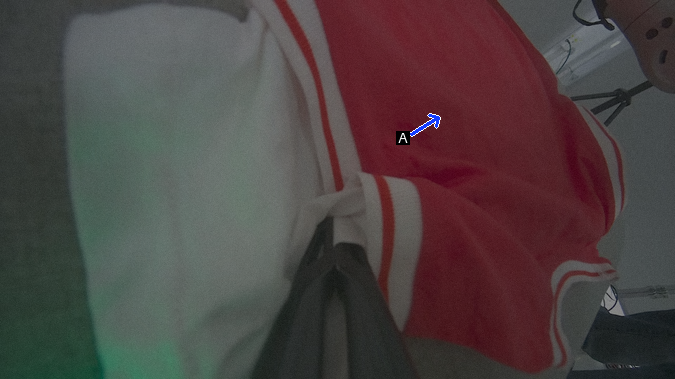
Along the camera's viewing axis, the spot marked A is 6.5 inches out.
